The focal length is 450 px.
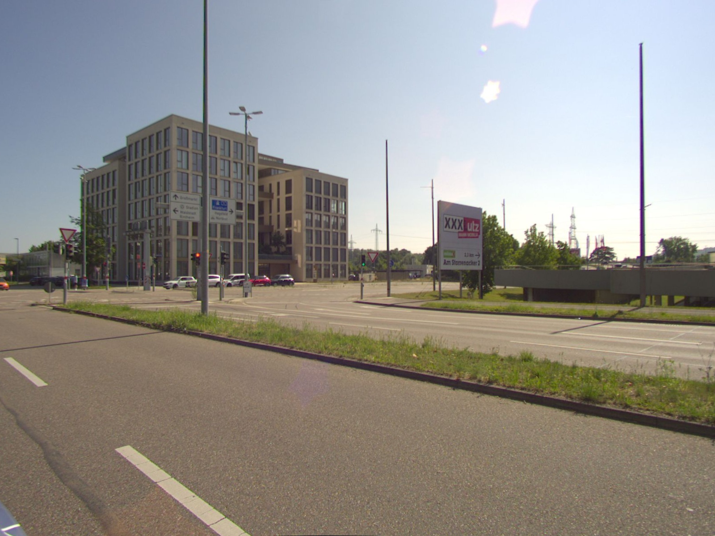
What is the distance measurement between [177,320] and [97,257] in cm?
5625

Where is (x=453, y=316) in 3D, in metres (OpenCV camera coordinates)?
(4.14, 2.02, 19.70)

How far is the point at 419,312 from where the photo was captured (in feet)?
71.8

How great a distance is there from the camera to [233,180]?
78104 millimetres

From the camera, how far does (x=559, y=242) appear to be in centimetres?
6348

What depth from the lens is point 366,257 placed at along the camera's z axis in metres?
31.2

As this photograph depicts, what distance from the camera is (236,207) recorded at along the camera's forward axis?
29.7 m

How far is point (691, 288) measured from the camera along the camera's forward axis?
23313mm

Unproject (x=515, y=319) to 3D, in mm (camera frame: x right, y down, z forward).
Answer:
(6117, 1942, 17800)

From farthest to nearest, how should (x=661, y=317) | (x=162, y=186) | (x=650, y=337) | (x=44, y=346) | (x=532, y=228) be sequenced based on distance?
(x=162, y=186)
(x=532, y=228)
(x=661, y=317)
(x=650, y=337)
(x=44, y=346)

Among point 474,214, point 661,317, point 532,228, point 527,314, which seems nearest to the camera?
point 661,317

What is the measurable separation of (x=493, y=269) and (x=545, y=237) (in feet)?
49.4

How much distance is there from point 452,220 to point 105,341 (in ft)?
75.1

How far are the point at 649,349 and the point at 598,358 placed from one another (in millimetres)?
1748

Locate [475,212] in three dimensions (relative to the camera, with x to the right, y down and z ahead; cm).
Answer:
(799, -366, 3101)

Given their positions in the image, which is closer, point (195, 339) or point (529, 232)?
point (195, 339)

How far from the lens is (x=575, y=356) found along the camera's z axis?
8292 millimetres

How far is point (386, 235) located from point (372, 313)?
44.2ft

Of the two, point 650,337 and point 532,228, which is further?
point 532,228

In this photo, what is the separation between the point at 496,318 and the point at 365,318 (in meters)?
5.17

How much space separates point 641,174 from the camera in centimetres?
2044

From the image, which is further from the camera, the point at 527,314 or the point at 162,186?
the point at 162,186

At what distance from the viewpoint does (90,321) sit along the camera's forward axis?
14.7 metres
